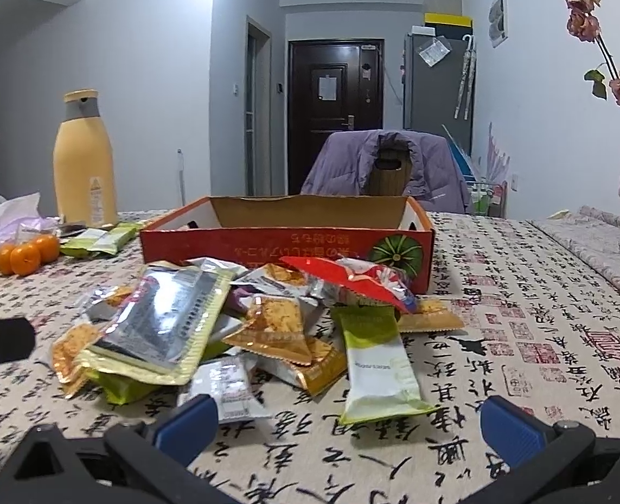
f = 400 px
1. What depth does the camera see the surface at column 280, row 378 at?
0.279 meters.
2. i need the depth for the surface at column 326, row 178
1.428 meters.
3. Is the camera more than 0.093 meters away from the surface at column 480, row 483?
Yes.
4. Compute the norm of the vector from the surface at column 246, row 191 to the surface at column 219, row 145.
0.821 meters.
5. What is the true 3D distance from the surface at column 480, row 483 to the surface at column 253, row 416?
0.132 meters.
